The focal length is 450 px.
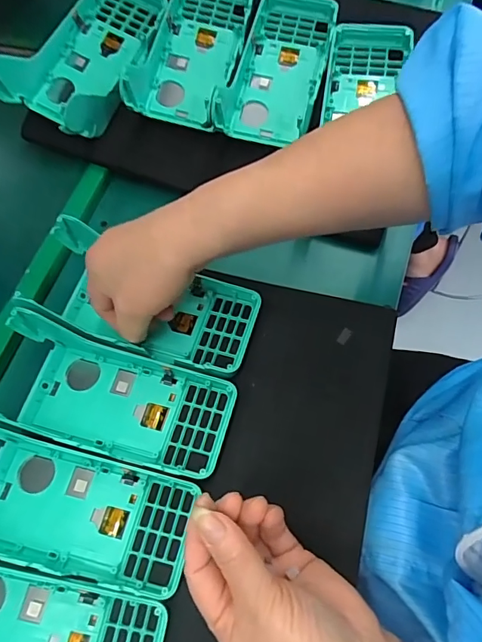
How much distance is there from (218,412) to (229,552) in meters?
0.122

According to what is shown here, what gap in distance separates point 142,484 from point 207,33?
420 mm

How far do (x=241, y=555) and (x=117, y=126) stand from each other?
391mm

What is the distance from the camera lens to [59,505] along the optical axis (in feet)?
1.017

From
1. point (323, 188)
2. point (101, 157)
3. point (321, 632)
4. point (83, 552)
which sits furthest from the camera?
point (101, 157)

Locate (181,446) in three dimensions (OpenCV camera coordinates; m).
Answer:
(-0.044, 0.093, 0.324)

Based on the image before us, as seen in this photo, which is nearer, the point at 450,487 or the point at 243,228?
the point at 243,228

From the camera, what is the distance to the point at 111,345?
0.344 m

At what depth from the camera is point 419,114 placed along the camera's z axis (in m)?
0.243

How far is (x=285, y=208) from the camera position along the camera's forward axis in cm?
26.6

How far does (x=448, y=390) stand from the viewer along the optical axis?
40.1 cm

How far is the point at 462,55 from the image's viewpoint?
0.769 feet

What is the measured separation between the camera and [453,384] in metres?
0.404

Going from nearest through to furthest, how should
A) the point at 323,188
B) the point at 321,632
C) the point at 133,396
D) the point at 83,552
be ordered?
1. the point at 321,632
2. the point at 323,188
3. the point at 83,552
4. the point at 133,396

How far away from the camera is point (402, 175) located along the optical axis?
0.843 feet

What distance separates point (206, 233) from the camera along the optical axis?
0.891 ft

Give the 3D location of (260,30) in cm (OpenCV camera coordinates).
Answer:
(2.0, -27.4, 45.4)

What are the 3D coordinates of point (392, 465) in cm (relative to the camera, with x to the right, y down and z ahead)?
(11.2, 10.7, 31.9)

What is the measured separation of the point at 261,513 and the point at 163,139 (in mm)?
347

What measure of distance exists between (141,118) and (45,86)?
9.9cm

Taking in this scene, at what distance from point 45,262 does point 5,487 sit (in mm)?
187

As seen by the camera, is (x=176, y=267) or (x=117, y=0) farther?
(x=117, y=0)

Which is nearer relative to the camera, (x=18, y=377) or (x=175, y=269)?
(x=175, y=269)
